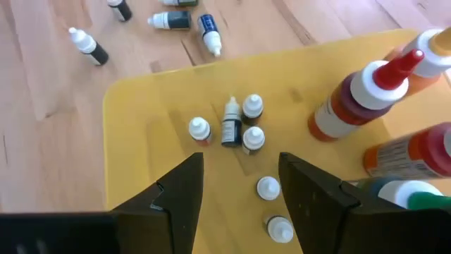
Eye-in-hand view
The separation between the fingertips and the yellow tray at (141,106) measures 14.2 cm.
